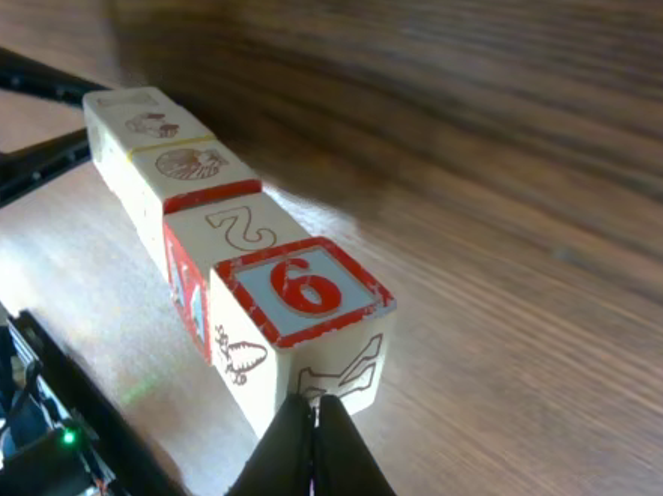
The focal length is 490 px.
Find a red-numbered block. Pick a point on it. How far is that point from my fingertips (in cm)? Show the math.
Where the fingertips would meet: pixel (307, 418), depth ~ 9.5 cm
Red-numbered block: pixel (301, 307), depth ~ 9.5 cm
Ahead = object depth - fingertip depth = 9.5 - 9.5 = 0.0 cm
Right of the fingertips ~ -0.1 cm
Down from the fingertips ~ -2.2 cm
Straight-line distance = sqrt(ahead**2 + right**2 + down**2) = sqrt(0.0**2 + (-0.1)**2 + (-2.2)**2) = 2.2 cm
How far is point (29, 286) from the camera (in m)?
0.492
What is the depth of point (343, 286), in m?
0.102
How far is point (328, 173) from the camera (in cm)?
15.1
